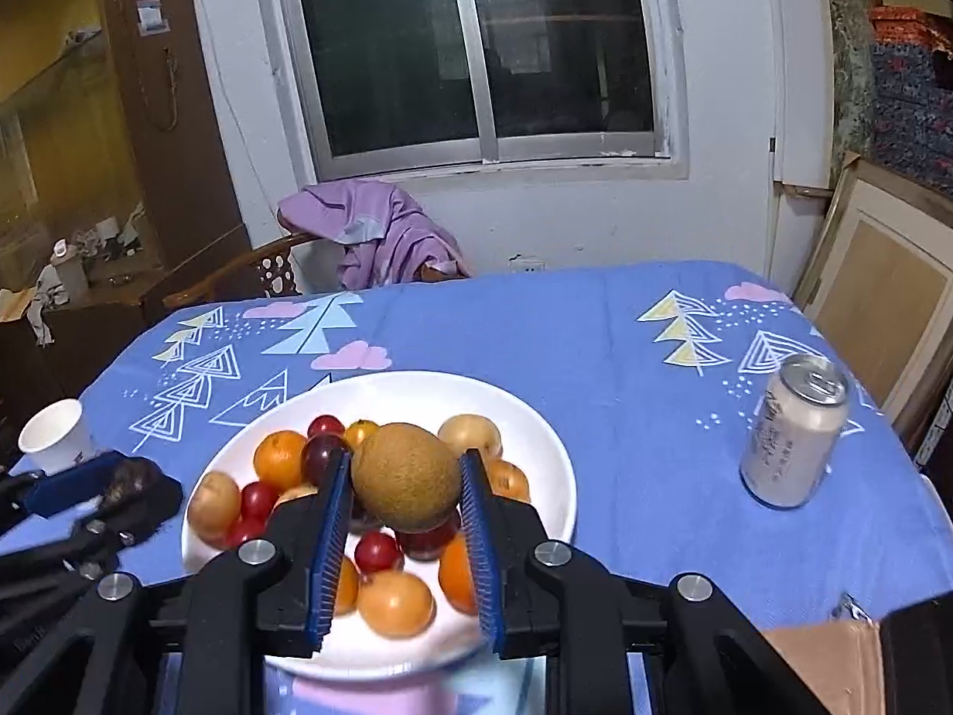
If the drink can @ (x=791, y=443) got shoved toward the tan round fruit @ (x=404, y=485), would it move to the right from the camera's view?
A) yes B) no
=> B) no
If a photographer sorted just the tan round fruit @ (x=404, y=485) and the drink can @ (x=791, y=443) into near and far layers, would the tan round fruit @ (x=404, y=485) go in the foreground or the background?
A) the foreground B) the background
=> A) the foreground
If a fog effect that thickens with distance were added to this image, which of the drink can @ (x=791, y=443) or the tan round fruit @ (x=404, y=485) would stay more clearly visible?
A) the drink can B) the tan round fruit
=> B) the tan round fruit
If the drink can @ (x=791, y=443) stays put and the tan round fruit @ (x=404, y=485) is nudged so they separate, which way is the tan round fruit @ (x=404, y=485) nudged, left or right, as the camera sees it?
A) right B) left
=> B) left
